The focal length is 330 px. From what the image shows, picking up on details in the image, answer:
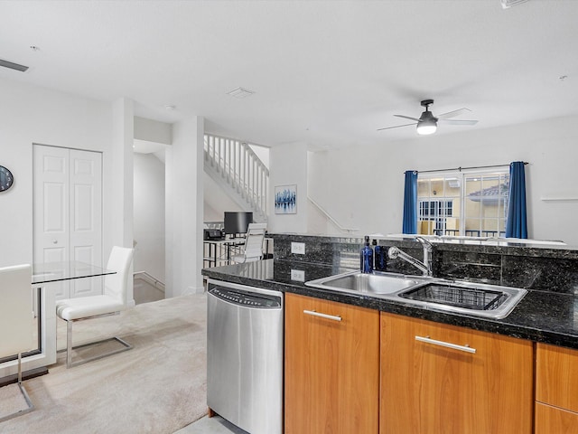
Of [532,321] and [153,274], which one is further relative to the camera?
[153,274]

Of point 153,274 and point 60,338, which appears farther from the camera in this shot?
point 153,274

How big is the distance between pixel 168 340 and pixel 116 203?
2.17 meters

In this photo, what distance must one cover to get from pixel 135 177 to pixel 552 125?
24.3 ft

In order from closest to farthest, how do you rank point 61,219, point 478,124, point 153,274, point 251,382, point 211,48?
point 251,382
point 211,48
point 61,219
point 478,124
point 153,274

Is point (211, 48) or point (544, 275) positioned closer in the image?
point (544, 275)

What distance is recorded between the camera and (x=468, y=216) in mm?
6219

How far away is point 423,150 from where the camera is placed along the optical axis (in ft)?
21.8

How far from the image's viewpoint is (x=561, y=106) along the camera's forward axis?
4.61 meters

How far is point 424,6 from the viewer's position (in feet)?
7.95

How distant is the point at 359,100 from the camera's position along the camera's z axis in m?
4.45

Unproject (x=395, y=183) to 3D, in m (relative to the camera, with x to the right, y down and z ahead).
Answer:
(2.27, -0.72, 7.07)

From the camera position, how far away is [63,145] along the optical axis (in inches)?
162

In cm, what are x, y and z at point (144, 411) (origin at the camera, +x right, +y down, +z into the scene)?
(-88, 119, 203)

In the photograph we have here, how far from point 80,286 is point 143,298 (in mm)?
2477

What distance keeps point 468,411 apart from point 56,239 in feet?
15.1

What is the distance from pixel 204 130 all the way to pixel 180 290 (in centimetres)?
284

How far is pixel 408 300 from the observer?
4.15 feet

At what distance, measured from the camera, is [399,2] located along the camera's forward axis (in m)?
2.37

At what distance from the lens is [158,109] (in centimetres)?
481

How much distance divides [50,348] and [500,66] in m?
4.83

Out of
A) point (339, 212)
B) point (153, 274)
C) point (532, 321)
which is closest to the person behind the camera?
point (532, 321)

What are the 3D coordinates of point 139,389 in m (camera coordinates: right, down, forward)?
(-1.03, 1.19, 2.29)
